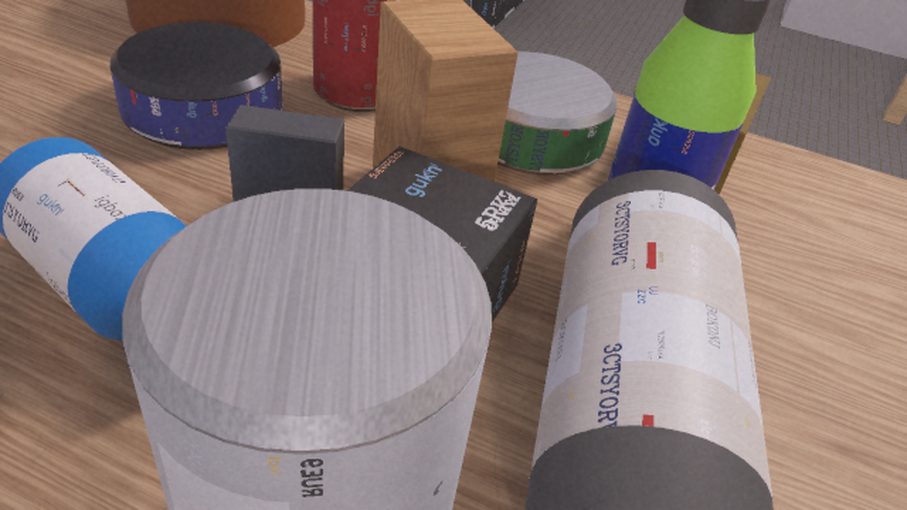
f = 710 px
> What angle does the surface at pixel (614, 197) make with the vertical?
50°.
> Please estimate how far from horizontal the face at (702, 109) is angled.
89°.
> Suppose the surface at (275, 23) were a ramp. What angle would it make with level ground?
90°.
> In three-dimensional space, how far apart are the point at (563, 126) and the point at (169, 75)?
198 mm.
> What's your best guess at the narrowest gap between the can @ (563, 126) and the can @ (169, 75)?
100 mm.
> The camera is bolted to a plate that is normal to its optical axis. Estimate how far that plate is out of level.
50°.
